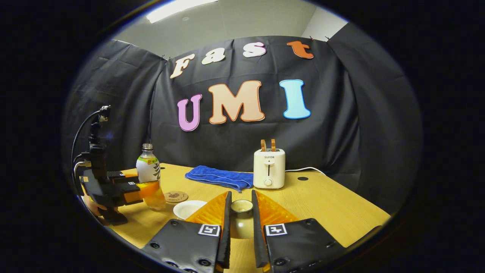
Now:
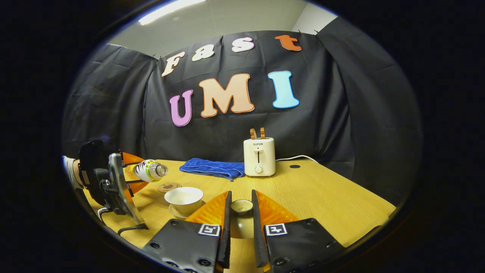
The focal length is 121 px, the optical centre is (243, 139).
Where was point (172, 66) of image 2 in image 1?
[182, 68]
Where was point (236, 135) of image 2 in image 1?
[245, 144]
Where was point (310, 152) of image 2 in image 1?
[318, 164]
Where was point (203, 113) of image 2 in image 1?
[211, 120]
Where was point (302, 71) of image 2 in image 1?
[314, 80]
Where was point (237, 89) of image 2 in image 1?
[247, 96]
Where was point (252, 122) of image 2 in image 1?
[262, 131]
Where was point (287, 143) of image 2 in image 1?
[297, 155]
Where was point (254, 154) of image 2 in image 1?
[264, 167]
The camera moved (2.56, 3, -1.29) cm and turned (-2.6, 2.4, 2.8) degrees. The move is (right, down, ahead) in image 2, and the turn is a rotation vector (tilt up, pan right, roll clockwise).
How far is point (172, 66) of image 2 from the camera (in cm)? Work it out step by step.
Same point in image 1: (182, 68)
Lens distortion: too large to triangulate
Depth ~ 103.5 cm
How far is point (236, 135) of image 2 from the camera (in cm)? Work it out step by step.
Same point in image 1: (245, 144)
Lens distortion: small
Corrected for the turn = (245, 144) rotated by (2.6, -2.4, -2.8) degrees = (240, 139)
Shift in x = 240 - 236 = 4 px, too small to triangulate
Depth ~ 84.3 cm
